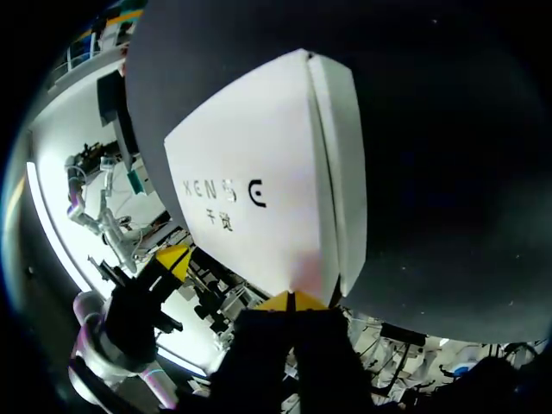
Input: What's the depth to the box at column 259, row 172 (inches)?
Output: 3.2 inches.
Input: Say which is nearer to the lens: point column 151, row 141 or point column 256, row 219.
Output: Point column 256, row 219.
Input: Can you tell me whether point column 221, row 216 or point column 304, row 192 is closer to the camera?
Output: Point column 304, row 192.
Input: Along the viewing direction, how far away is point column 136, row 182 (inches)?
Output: 71.5 inches.
